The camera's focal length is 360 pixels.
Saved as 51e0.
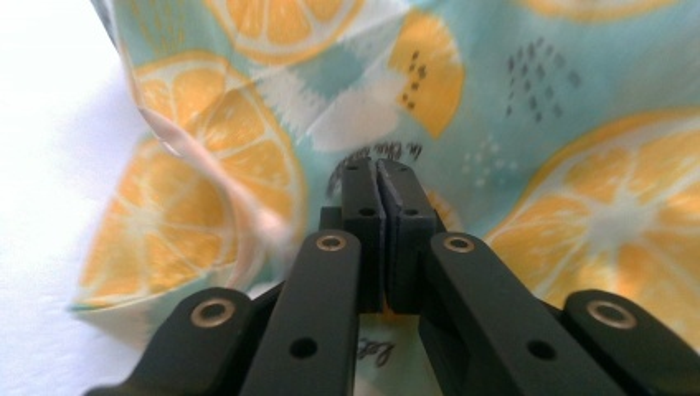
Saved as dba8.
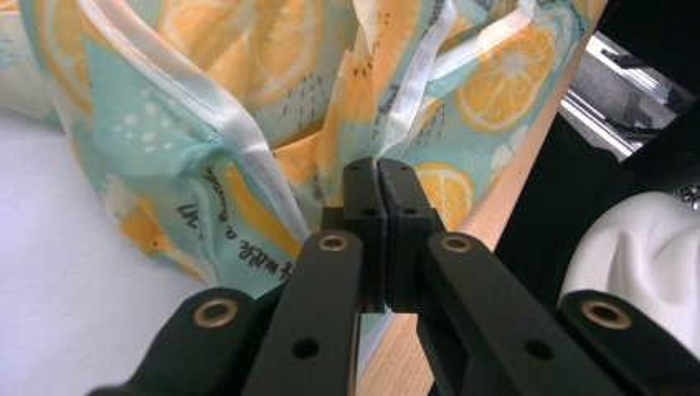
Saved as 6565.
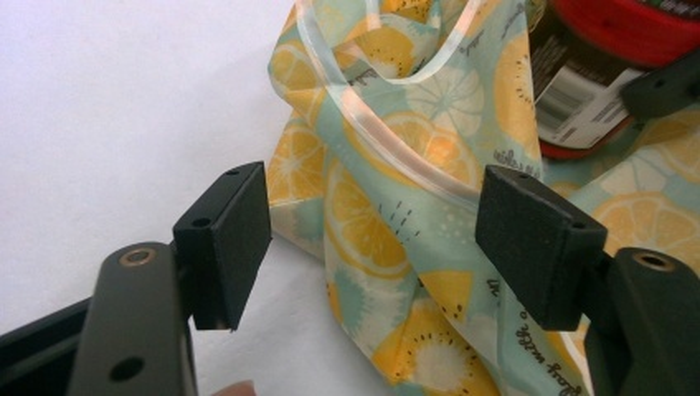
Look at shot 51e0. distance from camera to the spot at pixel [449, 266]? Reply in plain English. The distance between the camera and the spot at pixel [449, 266] comes out to 6.7 cm.
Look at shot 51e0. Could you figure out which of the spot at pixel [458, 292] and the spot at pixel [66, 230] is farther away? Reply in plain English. Seen from the camera, of the spot at pixel [458, 292] and the spot at pixel [66, 230] the further one is the spot at pixel [66, 230].
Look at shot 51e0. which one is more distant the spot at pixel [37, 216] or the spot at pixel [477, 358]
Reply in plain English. When the spot at pixel [37, 216] and the spot at pixel [477, 358] are compared by camera distance, the farther is the spot at pixel [37, 216].
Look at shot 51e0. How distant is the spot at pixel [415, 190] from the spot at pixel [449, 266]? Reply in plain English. The straight-line distance between the spot at pixel [449, 266] and the spot at pixel [415, 190] is 3.1 cm.
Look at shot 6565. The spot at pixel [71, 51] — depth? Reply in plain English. Looking through the camera, the spot at pixel [71, 51] is about 19.0 cm away.
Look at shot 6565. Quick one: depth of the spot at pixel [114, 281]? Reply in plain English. The scene depth at the spot at pixel [114, 281] is 6.2 cm.
